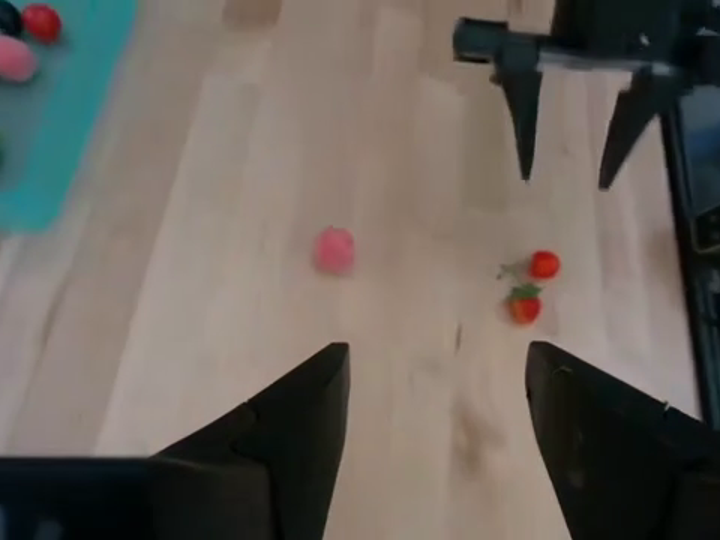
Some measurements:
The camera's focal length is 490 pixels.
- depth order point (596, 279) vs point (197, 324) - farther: point (596, 279)
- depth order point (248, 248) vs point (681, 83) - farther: point (248, 248)
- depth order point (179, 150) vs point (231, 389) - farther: point (179, 150)
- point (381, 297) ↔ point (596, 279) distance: 207 millimeters
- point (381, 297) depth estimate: 383 millimeters
